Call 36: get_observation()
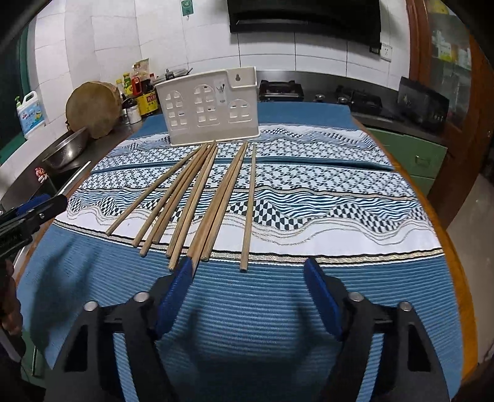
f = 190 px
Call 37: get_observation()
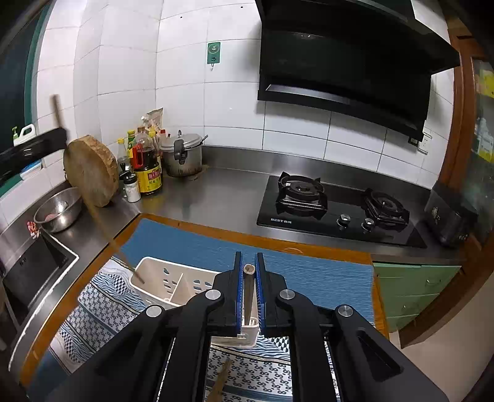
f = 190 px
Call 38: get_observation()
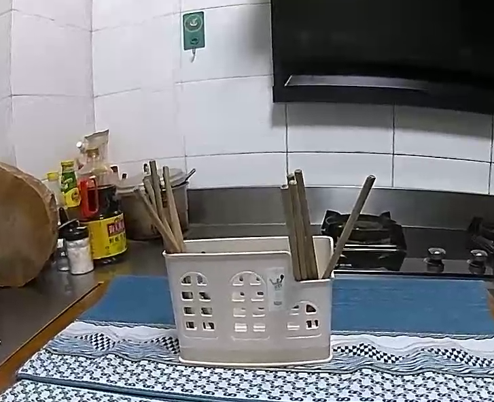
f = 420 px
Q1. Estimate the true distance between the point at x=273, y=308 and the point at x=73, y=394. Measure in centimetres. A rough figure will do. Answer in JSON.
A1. {"result_cm": 26}

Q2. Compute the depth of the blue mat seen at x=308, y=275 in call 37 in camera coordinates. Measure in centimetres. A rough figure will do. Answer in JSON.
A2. {"result_cm": 41}

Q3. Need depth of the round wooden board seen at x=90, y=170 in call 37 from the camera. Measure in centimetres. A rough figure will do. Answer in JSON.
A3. {"result_cm": 55}

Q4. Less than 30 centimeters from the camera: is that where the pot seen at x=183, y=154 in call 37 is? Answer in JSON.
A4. {"result": false}

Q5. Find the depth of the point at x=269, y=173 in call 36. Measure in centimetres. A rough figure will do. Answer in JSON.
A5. {"result_cm": 27}

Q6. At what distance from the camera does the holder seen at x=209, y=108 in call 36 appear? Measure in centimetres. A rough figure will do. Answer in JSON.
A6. {"result_cm": 31}

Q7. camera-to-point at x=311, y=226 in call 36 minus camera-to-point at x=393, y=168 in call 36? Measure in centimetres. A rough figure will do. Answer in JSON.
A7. {"result_cm": -6}

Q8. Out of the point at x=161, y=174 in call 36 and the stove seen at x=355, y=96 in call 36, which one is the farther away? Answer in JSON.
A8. {"result": "stove seen at x=355, y=96 in call 36"}

